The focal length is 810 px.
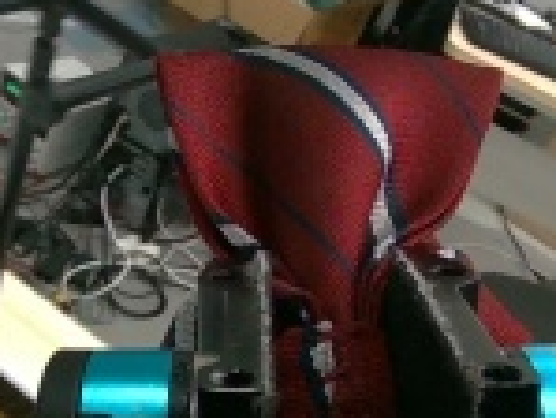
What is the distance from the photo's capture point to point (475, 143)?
0.402 ft

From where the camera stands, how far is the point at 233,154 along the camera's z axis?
0.114 meters

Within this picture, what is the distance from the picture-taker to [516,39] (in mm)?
1391

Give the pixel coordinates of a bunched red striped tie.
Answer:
[333, 154]

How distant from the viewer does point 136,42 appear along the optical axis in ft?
0.790

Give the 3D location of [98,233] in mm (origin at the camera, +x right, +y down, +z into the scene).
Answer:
(-352, 49, 1586)

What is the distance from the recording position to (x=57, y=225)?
5.034 feet

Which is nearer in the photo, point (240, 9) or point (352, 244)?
point (352, 244)

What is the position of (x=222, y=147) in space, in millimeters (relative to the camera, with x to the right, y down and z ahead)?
(-8, -8, 114)

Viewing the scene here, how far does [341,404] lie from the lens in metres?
0.100

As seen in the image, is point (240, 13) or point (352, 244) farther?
point (240, 13)

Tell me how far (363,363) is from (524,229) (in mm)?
2564

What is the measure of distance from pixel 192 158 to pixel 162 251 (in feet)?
5.040

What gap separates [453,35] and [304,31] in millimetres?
1208

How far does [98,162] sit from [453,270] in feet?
5.190

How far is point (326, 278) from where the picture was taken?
106mm

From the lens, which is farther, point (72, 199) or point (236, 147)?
point (72, 199)

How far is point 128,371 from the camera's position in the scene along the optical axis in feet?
0.272
